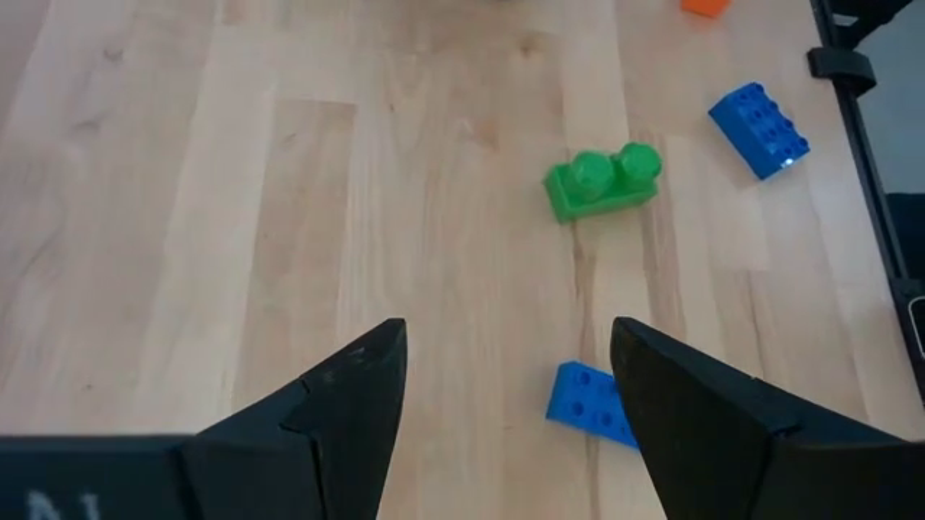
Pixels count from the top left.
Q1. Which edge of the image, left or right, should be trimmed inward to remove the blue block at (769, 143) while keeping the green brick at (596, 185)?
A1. Right.

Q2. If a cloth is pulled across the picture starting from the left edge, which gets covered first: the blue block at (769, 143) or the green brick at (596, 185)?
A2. The green brick.

